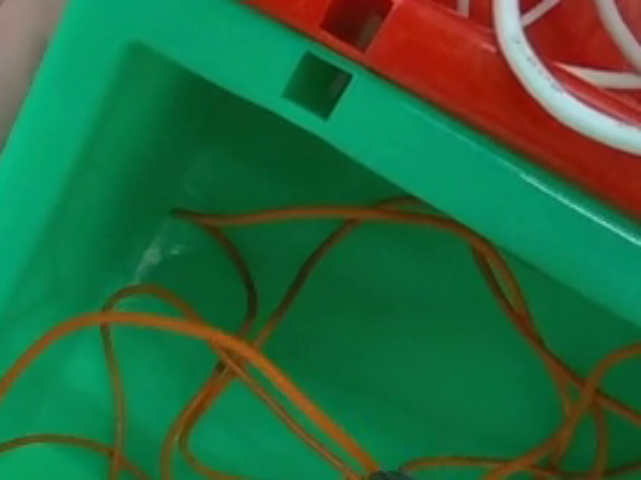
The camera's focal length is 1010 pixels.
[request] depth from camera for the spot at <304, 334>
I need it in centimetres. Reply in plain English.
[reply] It's 21.4 centimetres away.
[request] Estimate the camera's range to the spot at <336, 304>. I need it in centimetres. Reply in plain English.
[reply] About 21.2 centimetres from the camera.
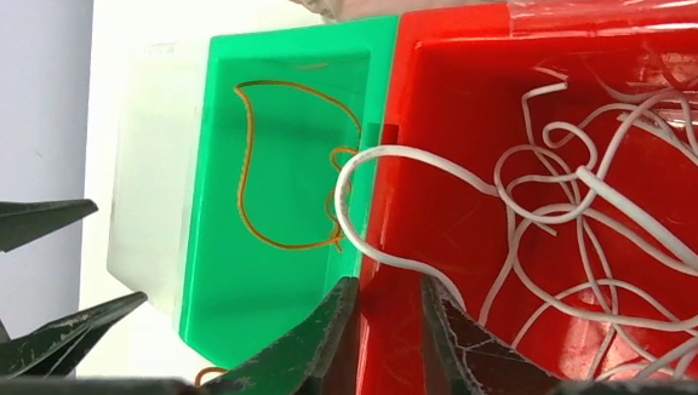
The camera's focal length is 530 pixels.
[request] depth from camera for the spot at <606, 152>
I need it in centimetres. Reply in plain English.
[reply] It's 16.4 centimetres away.
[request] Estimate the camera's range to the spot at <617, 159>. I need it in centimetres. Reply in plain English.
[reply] About 17.8 centimetres from the camera.
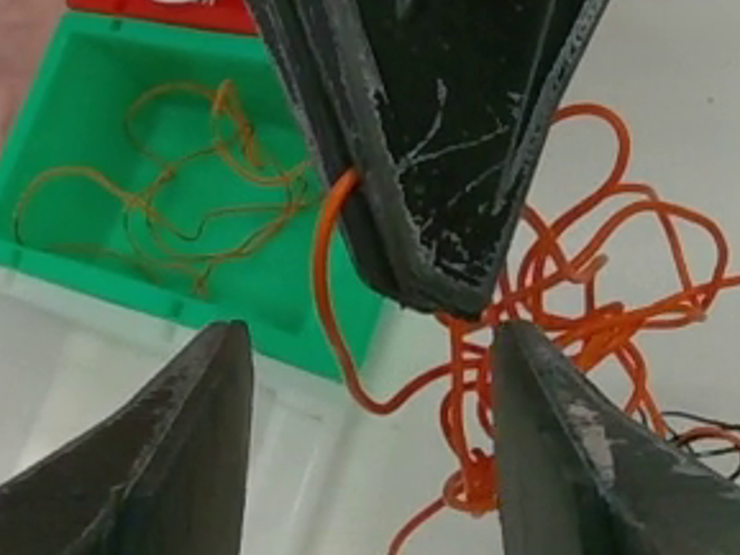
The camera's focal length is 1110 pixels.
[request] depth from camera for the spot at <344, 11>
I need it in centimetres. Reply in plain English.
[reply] It's 12.7 centimetres away.
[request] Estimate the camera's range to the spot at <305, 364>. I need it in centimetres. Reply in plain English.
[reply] About 43.7 centimetres from the camera.
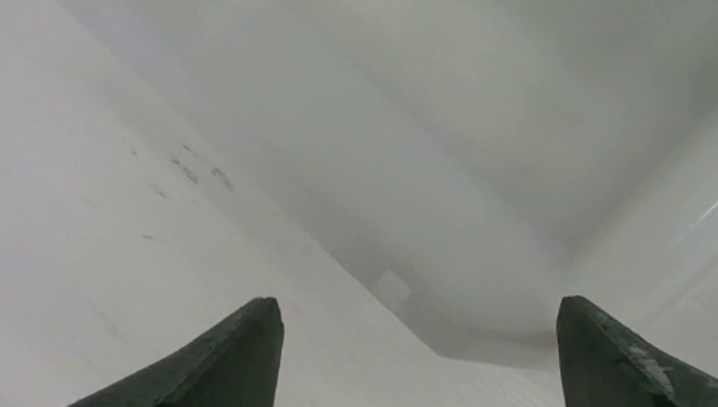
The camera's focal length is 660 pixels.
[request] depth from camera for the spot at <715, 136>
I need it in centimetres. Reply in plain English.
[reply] It's 17.1 centimetres away.
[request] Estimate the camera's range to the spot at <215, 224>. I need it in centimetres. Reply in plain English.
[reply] About 24.7 centimetres from the camera.
